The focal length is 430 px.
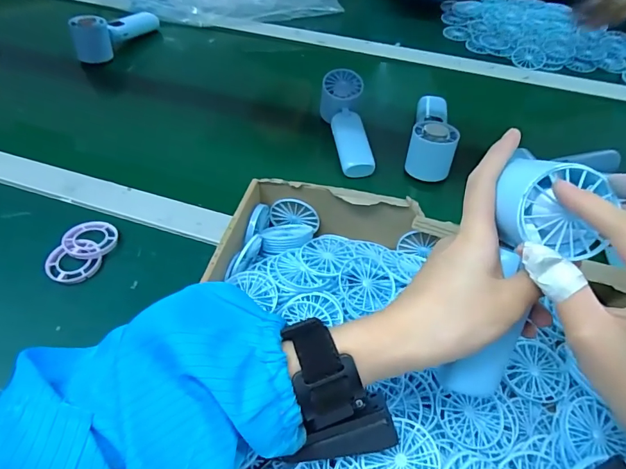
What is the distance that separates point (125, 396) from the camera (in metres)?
0.211

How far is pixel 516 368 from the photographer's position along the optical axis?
35.6 cm

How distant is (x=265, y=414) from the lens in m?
0.216

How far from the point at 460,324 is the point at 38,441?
214mm

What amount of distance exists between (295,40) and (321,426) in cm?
69.3

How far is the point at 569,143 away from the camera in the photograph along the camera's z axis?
102.5 centimetres

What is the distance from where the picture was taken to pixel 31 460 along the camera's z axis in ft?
0.625

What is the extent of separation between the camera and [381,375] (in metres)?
0.236

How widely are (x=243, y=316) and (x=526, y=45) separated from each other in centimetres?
71.4

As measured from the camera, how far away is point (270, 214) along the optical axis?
43.8 centimetres

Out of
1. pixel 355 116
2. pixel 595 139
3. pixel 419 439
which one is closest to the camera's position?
pixel 419 439

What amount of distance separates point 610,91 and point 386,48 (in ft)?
1.162

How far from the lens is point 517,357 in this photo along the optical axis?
361 mm

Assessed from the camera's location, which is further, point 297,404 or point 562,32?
point 562,32

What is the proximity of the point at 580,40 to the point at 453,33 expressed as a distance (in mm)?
212

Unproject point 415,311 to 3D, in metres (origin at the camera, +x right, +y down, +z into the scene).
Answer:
(0.057, 0.043, 0.240)

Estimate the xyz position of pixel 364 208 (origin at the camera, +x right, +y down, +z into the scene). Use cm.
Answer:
(4.8, -2.4, 40.2)

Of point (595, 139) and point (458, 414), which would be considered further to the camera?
point (595, 139)

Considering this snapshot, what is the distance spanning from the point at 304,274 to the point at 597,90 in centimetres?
59.1

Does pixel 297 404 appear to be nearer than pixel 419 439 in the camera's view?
Yes

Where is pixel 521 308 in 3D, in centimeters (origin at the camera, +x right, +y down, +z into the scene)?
(11.6, 4.1, 24.1)

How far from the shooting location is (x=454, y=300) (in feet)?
0.782

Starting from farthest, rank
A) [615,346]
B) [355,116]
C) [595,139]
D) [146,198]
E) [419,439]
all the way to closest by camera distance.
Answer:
[595,139] > [355,116] > [146,198] > [419,439] > [615,346]
